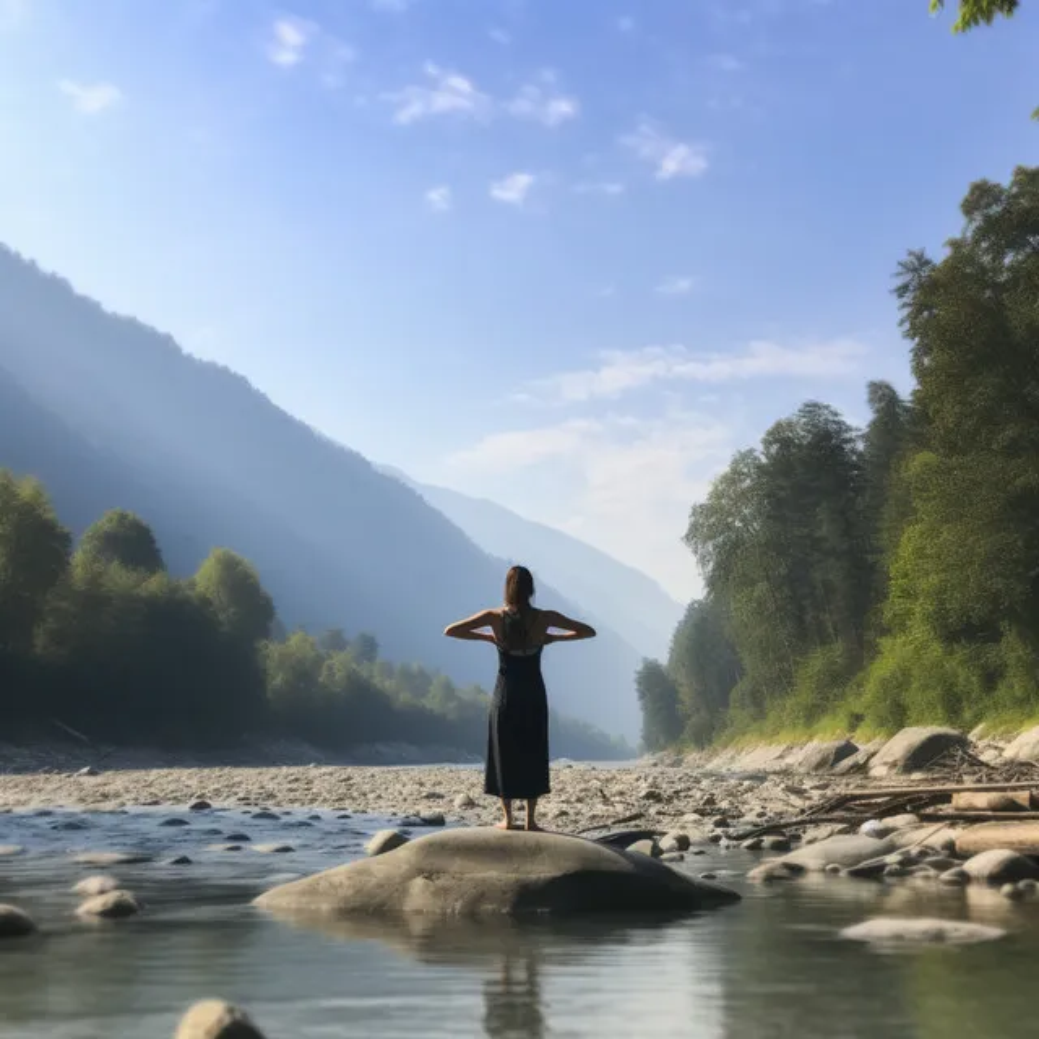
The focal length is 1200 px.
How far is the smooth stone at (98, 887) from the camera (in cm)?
892.2
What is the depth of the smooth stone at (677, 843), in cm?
1259.4
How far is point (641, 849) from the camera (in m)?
11.59
